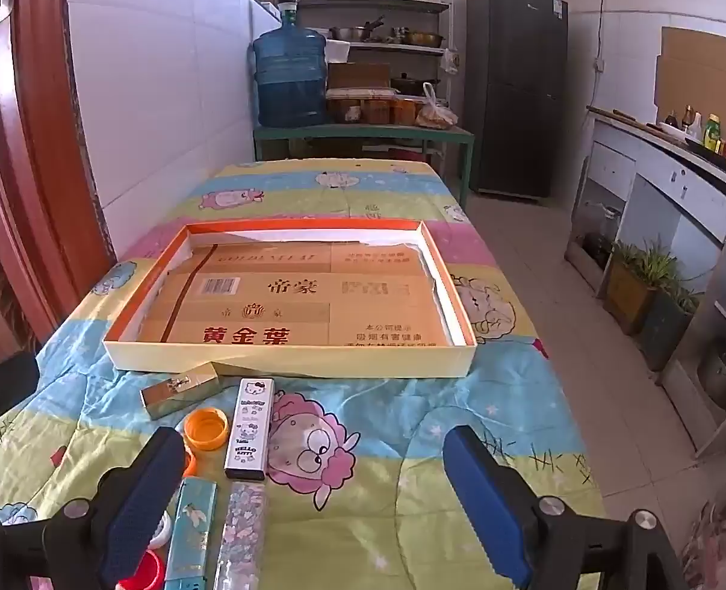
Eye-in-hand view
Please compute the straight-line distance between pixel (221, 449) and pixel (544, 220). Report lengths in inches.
90.7 in
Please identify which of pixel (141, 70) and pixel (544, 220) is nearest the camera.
pixel (141, 70)
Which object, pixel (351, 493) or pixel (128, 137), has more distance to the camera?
pixel (128, 137)
